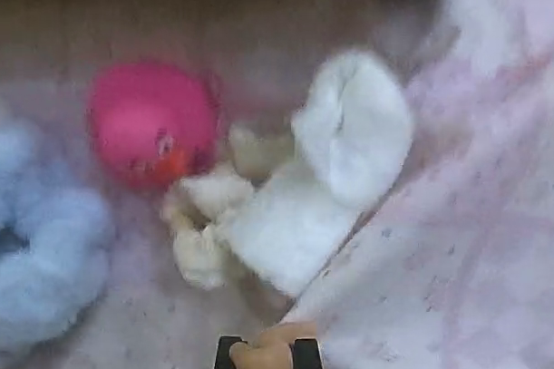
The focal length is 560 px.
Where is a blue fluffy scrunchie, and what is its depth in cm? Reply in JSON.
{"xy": [3, 223], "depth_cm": 20.4}
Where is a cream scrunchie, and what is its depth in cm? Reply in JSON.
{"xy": [207, 223], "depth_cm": 21.2}
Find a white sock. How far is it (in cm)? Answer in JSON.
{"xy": [346, 147], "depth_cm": 18.8}
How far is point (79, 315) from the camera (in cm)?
22.4
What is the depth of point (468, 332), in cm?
19.9
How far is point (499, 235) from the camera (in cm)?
20.3
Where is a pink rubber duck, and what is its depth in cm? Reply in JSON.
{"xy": [150, 124], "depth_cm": 20.3}
